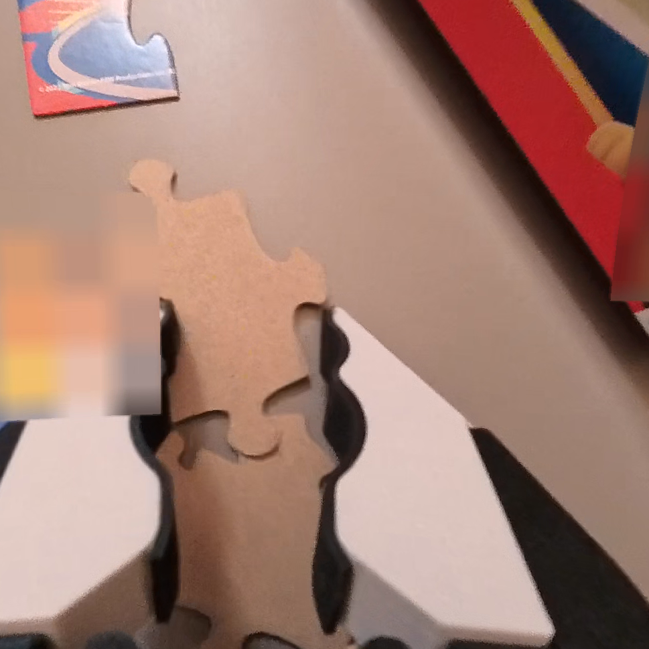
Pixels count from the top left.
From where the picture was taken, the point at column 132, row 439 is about 8.4 cm away.
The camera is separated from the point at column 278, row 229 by 15.9 cm.
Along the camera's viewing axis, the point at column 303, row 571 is 14.8 cm out.
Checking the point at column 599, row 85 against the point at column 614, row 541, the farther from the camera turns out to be the point at column 614, row 541.
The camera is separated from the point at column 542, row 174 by 15.4 cm.
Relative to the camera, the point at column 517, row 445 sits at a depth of 16.0 cm.
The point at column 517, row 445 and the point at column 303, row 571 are 7.0 cm apart.
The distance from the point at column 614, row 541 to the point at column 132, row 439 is 14.1 cm.
